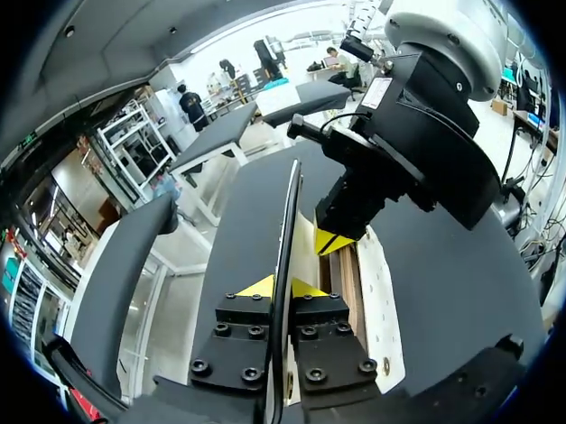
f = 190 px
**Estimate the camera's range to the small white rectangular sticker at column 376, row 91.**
roughly 0.096 meters

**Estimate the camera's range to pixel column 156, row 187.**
roughly 2.659 meters

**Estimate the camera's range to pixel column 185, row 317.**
roughly 1.205 meters

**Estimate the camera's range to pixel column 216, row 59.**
roughly 4.136 meters

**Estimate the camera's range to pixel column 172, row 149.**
roughly 3.751 meters

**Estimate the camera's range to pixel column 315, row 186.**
roughly 0.515 meters

